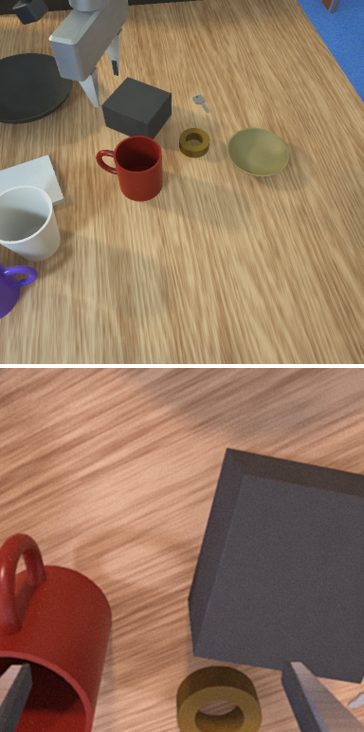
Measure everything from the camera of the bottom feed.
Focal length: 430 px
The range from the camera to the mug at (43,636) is 7.7in.
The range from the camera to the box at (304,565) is 7.7in.
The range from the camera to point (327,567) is 7.8in.
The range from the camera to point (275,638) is 8.4in.
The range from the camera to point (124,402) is 8.5in.
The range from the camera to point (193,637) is 8.9in.
